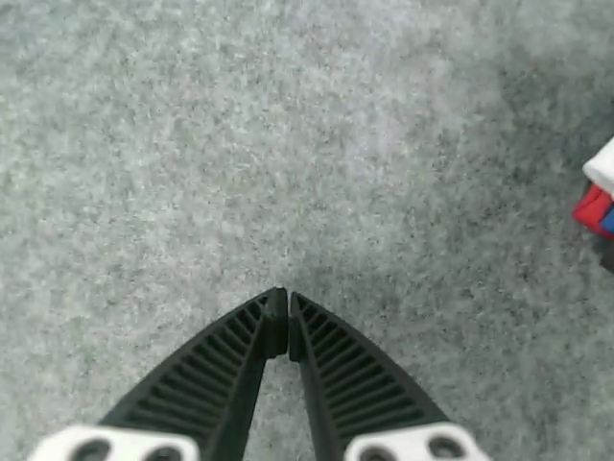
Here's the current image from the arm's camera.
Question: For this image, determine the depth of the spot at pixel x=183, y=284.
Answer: 13.9 centimetres.

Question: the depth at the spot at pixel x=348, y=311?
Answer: 13.9 centimetres.

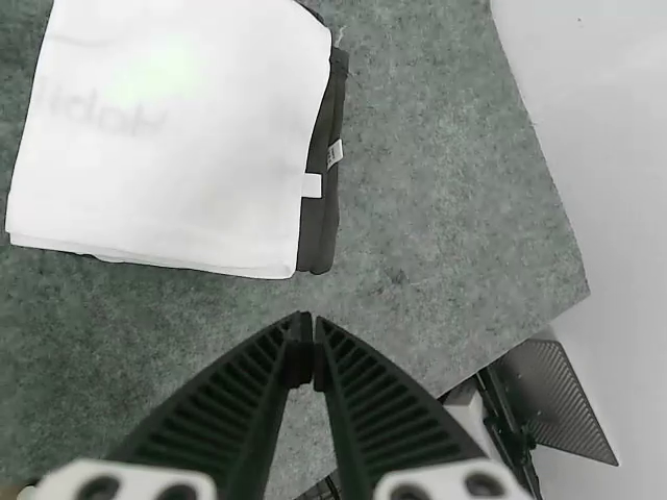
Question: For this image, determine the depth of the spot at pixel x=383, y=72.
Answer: 38.1 centimetres.

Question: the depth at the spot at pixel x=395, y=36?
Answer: 38.8 centimetres.

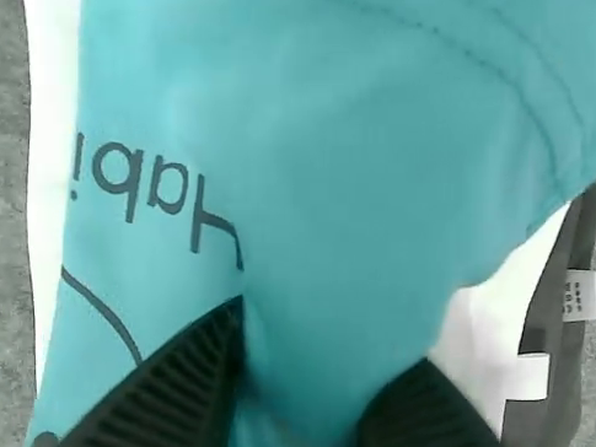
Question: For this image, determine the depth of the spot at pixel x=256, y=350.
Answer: 11.8 centimetres.

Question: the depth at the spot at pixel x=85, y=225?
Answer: 14.2 centimetres.

